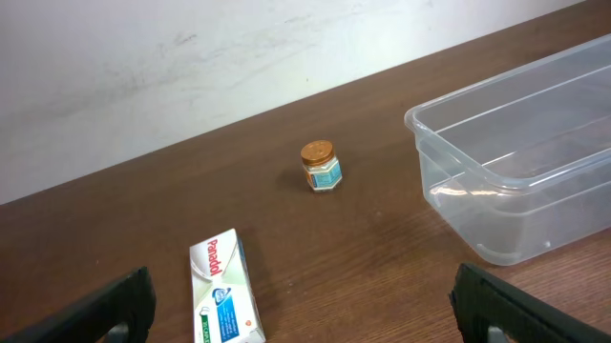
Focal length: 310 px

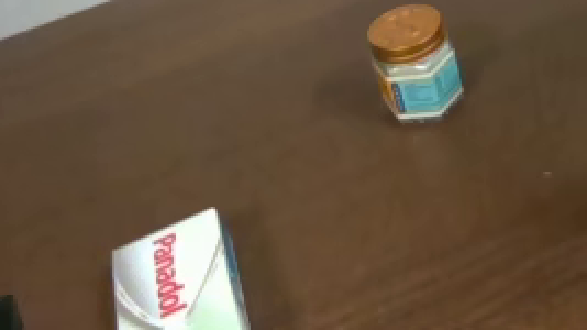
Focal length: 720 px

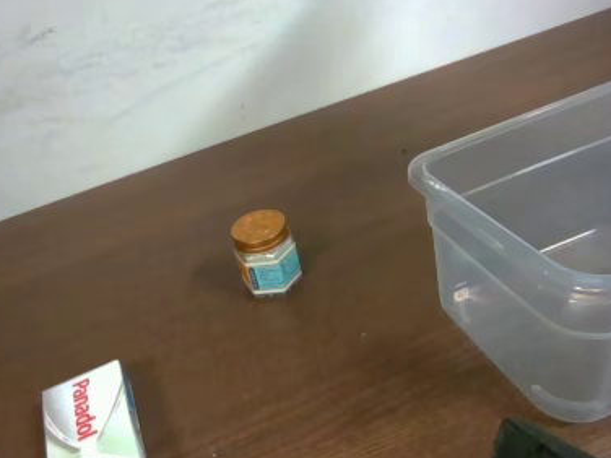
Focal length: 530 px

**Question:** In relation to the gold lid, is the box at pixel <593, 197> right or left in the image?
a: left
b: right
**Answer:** b

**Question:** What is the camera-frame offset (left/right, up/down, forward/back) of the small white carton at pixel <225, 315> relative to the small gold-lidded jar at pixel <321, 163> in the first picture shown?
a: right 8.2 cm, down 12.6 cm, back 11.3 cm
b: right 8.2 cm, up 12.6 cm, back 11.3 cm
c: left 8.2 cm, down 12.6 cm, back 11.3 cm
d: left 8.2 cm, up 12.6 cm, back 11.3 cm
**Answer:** c

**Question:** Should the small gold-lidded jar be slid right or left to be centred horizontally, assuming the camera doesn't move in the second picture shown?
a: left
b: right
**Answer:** a

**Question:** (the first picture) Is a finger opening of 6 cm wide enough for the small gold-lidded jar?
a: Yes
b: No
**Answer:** a

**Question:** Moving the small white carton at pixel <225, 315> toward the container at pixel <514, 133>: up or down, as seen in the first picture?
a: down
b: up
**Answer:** b

